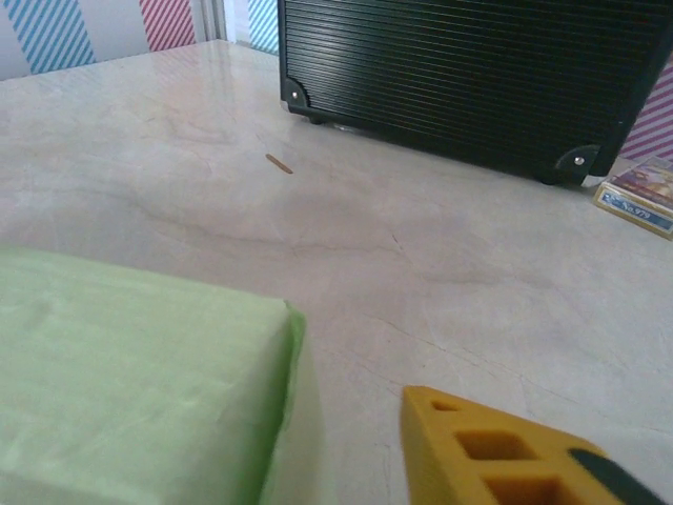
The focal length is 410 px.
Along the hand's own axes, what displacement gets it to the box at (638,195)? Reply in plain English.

In the end effector's frame, the offset from the fingertips to the box at (638,195) is 22.4 centimetres right, 2.2 centimetres down and 22.3 centimetres forward.

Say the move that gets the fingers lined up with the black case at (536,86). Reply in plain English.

You point straight at the black case after moving 14.5 centimetres right and 5.0 centimetres up.

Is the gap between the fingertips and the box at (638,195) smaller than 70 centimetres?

Yes

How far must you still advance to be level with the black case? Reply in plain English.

The approach depth from the fingertips to the black case is about 25.2 centimetres.

